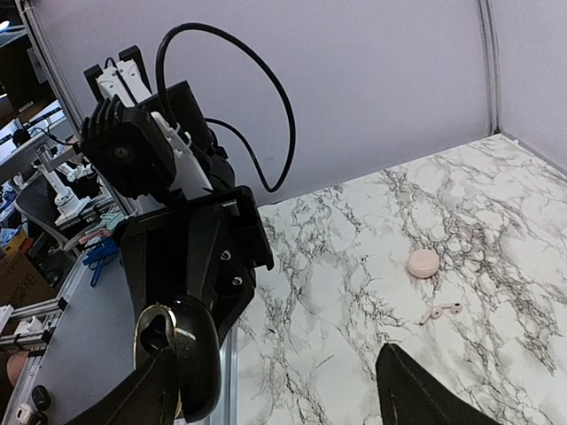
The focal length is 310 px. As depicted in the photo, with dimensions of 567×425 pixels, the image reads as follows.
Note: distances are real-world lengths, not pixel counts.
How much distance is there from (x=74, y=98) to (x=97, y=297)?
479mm

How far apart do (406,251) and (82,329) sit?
2.203 ft

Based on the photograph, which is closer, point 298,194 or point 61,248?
point 298,194

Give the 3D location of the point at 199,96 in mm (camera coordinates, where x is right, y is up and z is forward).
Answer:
(-166, 249, 618)

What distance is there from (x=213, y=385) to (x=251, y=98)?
0.61 meters

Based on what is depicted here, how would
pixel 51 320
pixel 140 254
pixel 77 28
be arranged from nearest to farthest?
1. pixel 140 254
2. pixel 77 28
3. pixel 51 320

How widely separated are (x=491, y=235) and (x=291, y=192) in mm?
478

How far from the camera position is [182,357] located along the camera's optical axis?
103mm

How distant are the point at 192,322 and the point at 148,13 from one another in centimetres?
64.5

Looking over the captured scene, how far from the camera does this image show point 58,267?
104.90 inches

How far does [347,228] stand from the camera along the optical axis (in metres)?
0.55

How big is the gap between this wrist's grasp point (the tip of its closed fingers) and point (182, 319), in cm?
4.6

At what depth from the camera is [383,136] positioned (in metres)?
0.70

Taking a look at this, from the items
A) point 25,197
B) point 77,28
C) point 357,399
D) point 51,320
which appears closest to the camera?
point 357,399

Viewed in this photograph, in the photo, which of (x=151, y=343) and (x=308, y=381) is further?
(x=308, y=381)

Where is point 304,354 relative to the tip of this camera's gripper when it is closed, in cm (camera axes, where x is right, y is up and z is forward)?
(3.6, -13.9, 28.0)

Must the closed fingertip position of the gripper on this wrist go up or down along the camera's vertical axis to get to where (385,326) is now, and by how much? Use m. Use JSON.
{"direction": "down", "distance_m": 0.101}

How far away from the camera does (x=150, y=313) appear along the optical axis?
0.410ft

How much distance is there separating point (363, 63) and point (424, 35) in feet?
0.57

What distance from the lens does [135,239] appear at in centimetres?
17.1

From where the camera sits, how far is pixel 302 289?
1.546ft

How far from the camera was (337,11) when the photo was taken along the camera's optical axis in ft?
1.77

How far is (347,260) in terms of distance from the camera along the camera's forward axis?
48.8cm

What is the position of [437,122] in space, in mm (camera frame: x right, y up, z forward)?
(413, 226, 688)

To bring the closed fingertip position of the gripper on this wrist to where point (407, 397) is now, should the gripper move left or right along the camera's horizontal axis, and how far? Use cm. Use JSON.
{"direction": "right", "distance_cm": 3.6}

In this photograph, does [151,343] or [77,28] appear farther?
[77,28]

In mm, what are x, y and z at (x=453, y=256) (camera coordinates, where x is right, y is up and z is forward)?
(273, -70, 414)
